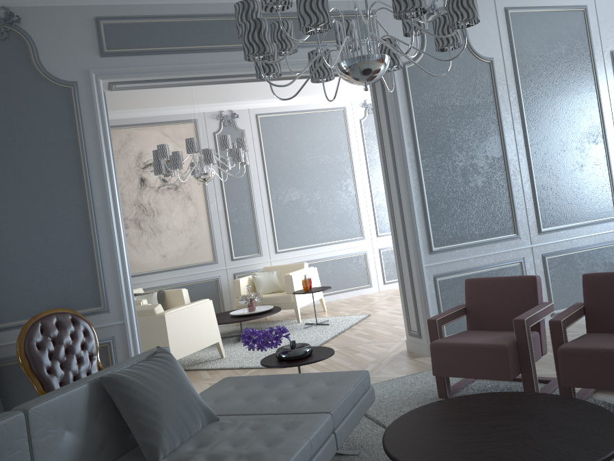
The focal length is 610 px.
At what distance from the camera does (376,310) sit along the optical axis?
22.4 feet

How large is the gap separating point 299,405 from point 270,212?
5447 millimetres

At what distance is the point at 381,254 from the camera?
8.38m

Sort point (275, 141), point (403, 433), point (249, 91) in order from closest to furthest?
point (403, 433) → point (249, 91) → point (275, 141)

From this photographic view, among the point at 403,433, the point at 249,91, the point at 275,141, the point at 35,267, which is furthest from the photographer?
the point at 275,141

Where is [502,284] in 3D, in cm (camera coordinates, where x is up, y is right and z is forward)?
(-32, 115, 358)

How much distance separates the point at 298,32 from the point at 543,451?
315 centimetres

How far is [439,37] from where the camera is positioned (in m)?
2.50

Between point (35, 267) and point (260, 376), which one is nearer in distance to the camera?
point (260, 376)

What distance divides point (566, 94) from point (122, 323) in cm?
390

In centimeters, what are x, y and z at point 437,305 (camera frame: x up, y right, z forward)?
(-56, 97, 452)

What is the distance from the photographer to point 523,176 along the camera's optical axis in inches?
189

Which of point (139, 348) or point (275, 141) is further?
point (275, 141)

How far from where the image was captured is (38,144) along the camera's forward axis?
144 inches

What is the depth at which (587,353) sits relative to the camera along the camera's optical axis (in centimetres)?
279

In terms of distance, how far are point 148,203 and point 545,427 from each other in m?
5.95

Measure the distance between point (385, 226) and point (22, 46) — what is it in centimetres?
567

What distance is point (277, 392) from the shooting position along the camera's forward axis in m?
2.80

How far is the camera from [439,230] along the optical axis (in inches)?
179

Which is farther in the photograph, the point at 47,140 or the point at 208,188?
the point at 208,188

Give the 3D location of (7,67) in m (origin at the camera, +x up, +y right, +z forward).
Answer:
(0.98, -1.80, 3.61)

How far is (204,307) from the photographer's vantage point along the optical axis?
532cm

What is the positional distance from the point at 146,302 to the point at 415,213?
10.4ft
